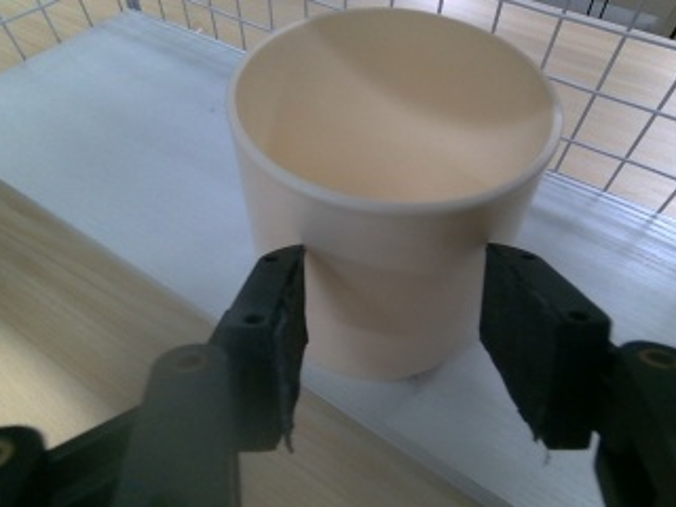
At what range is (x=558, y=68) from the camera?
12.43 inches

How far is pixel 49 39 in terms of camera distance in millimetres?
332

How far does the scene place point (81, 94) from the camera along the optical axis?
0.268 meters

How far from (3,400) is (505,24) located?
15.37 inches

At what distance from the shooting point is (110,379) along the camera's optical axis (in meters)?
0.179

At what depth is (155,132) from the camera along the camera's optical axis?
246mm

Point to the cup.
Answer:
(391, 178)

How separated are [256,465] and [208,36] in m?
0.271

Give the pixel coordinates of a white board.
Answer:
(98, 159)

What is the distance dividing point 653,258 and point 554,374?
0.163m

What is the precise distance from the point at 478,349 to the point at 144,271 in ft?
0.448

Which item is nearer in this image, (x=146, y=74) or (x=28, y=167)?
(x=28, y=167)

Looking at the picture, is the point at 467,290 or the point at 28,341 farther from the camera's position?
the point at 28,341

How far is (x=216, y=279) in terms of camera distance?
0.188 m

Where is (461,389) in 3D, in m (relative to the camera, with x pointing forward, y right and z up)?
(0.160, 0.044, -0.048)

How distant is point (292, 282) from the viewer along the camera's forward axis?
0.278 ft

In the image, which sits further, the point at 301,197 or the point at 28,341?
the point at 28,341

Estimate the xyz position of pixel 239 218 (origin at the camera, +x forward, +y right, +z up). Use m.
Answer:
(0.209, -0.044, 0.016)

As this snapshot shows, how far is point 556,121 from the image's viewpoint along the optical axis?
97 mm
